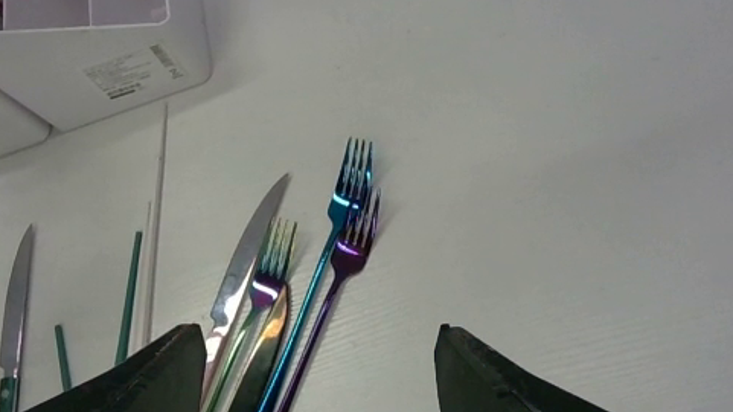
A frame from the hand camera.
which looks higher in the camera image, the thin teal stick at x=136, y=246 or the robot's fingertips In the camera image, the thin teal stick at x=136, y=246 appears higher than the robot's fingertips.
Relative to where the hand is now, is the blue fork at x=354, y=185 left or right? For the blue fork at x=354, y=185, it's right.
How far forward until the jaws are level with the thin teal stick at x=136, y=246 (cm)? The thin teal stick at x=136, y=246 is 21.1 cm ahead.
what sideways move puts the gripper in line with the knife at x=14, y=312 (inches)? About 9.1 in left.
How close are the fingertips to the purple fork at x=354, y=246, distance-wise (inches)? 9.5 in.
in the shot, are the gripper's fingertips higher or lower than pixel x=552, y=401 In the shot, the gripper's fingertips appear higher than pixel x=552, y=401.
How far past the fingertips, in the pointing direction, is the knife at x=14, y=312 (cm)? Something like 18.1 cm.
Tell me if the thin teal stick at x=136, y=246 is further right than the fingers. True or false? False.
